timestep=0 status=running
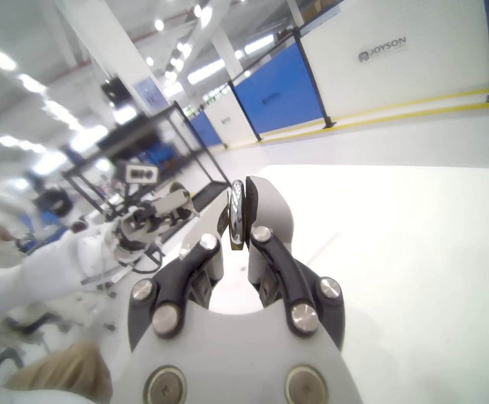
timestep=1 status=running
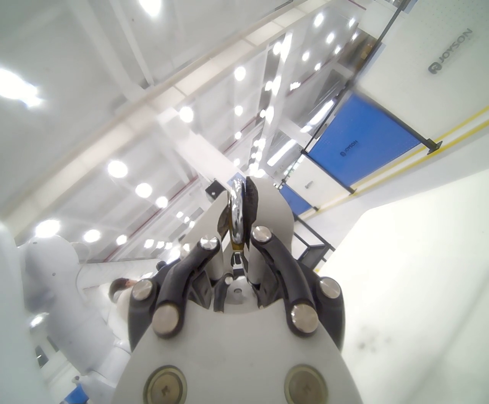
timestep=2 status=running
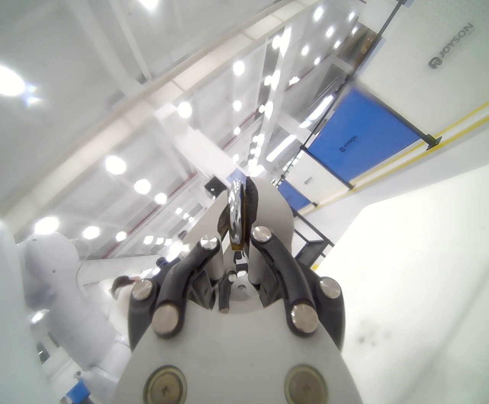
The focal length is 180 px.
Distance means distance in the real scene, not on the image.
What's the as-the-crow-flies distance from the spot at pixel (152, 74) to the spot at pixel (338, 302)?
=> 3.42 meters
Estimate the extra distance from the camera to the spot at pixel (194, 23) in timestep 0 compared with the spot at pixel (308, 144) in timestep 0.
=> 1.86 meters
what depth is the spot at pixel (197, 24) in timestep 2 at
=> 2.52 meters
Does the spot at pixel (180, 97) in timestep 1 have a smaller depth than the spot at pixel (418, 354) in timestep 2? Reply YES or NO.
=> NO
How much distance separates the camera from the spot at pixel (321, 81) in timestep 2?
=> 5.49 meters
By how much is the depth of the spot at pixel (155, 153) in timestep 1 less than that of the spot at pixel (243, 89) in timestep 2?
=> 0.66 meters
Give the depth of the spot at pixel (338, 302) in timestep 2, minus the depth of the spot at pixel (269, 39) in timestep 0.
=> -4.75 meters
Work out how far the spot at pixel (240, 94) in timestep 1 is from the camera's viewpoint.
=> 4.11 meters
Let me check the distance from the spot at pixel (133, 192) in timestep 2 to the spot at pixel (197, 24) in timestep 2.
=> 3.26 meters
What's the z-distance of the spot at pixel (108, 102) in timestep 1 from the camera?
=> 2.41 meters
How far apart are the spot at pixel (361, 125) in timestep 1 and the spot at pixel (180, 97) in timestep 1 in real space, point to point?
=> 2.54 meters
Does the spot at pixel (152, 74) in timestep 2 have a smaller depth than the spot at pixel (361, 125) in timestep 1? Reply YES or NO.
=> NO
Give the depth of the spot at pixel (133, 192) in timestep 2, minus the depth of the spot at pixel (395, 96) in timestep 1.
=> 2.16 meters
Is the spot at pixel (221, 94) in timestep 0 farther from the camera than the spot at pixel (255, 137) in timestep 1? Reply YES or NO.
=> NO
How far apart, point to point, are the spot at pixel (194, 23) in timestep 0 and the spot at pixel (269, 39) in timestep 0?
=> 2.01 meters
